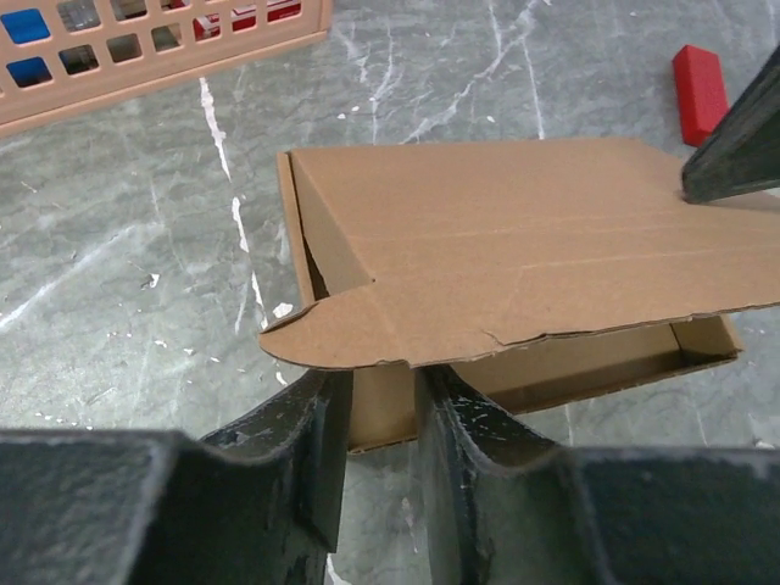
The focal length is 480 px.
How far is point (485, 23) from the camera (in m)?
0.330
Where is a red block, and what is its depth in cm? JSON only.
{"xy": [702, 102], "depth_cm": 32.6}
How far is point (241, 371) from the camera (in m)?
0.204
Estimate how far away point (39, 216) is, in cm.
21.1
